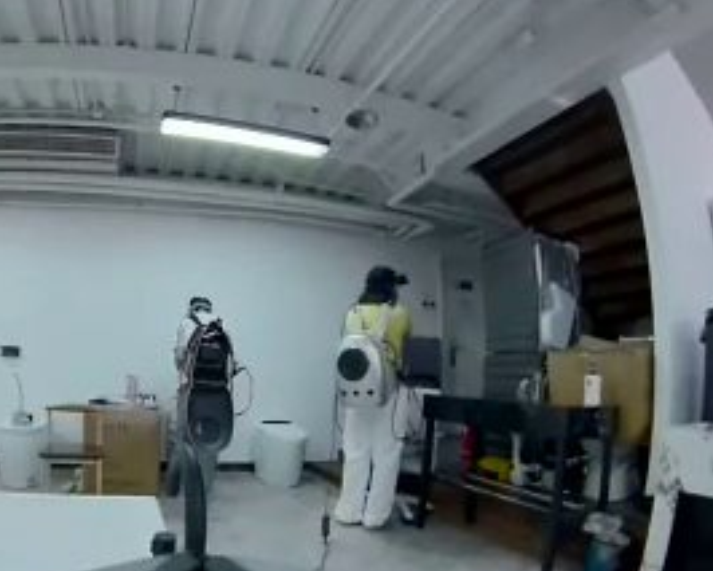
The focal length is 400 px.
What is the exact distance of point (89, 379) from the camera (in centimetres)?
299.0

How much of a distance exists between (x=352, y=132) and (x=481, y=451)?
9.146ft

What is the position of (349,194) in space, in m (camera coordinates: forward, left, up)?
(4.625, 0.051, 1.001)

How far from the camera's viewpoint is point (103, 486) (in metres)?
2.177

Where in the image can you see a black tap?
[197, 510]

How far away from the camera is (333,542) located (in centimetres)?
219.2

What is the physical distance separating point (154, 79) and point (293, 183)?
220.5cm

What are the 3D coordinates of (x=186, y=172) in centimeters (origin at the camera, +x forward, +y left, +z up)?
(385.8, 164.3, 120.4)

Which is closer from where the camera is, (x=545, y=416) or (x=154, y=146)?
(x=545, y=416)

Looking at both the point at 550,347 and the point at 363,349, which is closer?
the point at 363,349

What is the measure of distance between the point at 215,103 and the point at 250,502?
3.054 meters

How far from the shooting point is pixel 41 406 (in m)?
2.710

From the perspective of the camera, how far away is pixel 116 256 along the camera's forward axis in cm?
331.8

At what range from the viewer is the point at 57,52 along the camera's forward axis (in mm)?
1882

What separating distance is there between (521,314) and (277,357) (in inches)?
87.00

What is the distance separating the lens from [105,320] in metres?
3.162

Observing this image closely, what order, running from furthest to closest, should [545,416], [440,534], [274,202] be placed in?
[274,202] → [440,534] → [545,416]

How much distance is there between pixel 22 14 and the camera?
1602 millimetres
